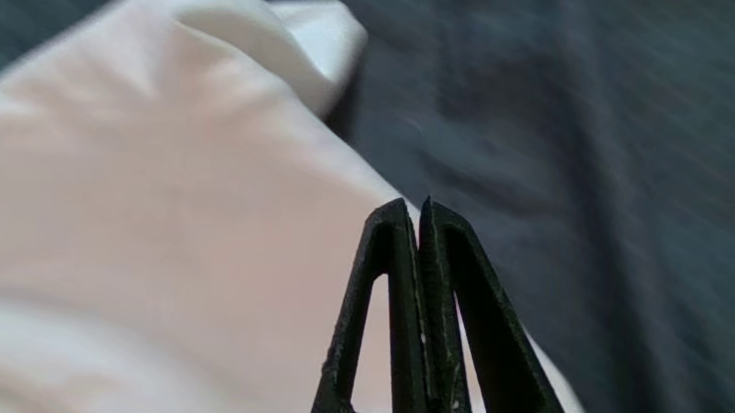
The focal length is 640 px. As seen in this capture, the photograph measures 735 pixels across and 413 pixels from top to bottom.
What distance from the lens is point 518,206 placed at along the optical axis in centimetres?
21.5

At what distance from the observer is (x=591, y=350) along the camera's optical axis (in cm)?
20.2

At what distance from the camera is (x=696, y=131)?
0.203 m

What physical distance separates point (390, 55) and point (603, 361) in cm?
12.4

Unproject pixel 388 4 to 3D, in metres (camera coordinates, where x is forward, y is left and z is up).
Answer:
(0.228, -0.007, 0.070)

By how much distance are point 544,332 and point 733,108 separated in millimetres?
91

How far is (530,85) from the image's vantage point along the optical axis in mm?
216

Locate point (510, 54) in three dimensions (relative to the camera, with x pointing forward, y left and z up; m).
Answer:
(0.218, -0.048, 0.051)

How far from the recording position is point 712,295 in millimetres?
194

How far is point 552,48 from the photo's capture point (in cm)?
21.5

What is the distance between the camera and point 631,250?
7.91 inches

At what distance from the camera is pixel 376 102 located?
22.6 cm

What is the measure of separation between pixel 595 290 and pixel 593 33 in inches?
3.29

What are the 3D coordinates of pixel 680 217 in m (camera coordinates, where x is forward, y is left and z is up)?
(0.200, -0.097, -0.004)

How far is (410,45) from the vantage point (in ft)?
0.740

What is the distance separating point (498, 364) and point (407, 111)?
14.1 cm

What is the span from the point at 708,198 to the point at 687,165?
12 mm

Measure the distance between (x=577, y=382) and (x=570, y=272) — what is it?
0.036m
